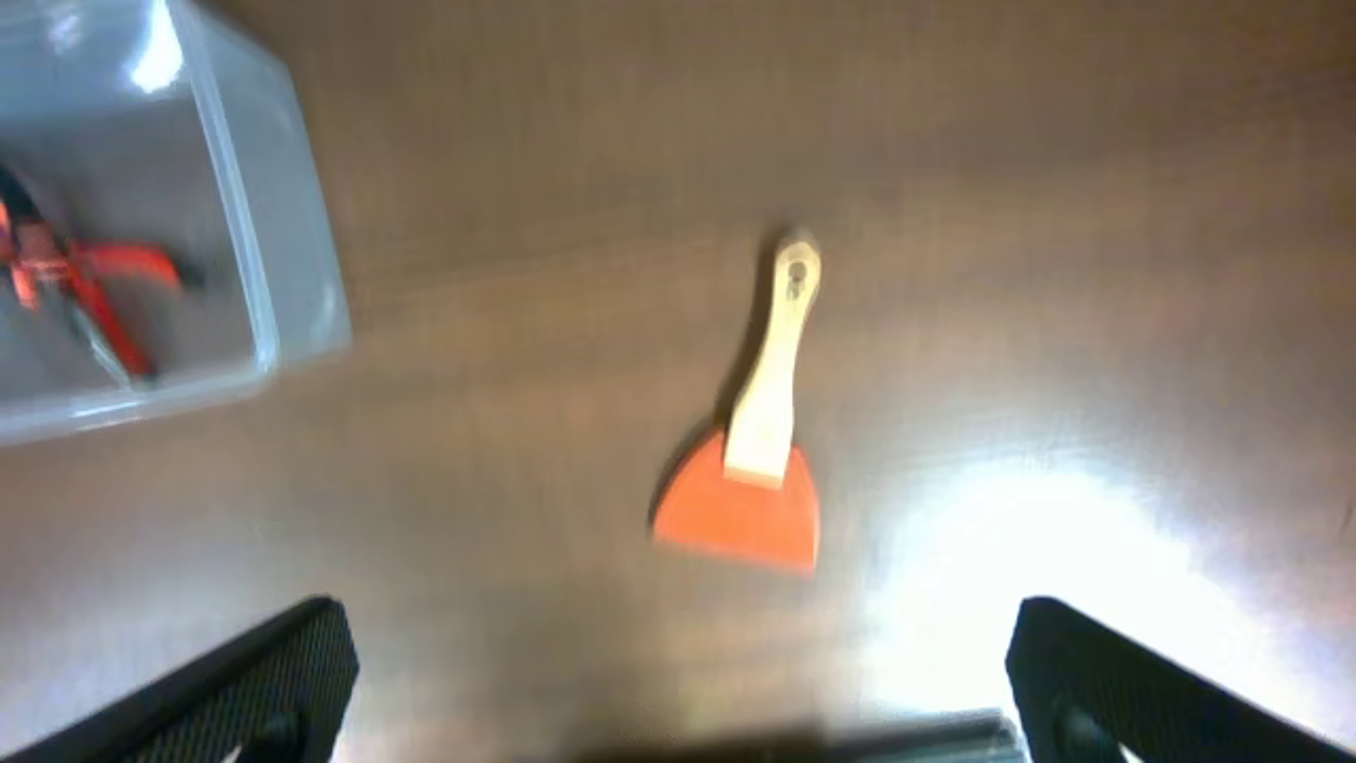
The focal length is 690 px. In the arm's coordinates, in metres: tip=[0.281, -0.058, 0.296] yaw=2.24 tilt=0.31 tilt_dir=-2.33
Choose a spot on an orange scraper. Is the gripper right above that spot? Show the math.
Orange scraper: pixel (736, 511)
Spot straight below the gripper: (698, 377)
Offset right in the image ≈ 0.023 m
Offset up in the image ≈ -0.079 m
Image right, in the arm's axes = (cos(yaw), sin(yaw)) = (cos(2.24), sin(2.24)) = (-0.620, 0.784)
Image up, in the arm's axes = (-sin(yaw), cos(yaw)) = (-0.784, -0.620)
Move = offset right × image right + offset up × image up = 0.023 × (-0.620, 0.784) + (-0.079) × (-0.784, -0.620) = (0.048, 0.067) m
Goal = tip + move = (0.281, -0.058) + (0.048, 0.067) = (0.329, 0.009) m
Distance to move = √(0.048² + 0.067²) = 0.082 m
Lined up (within 0.02 m)? 0.082 ≥ 0.02, so no
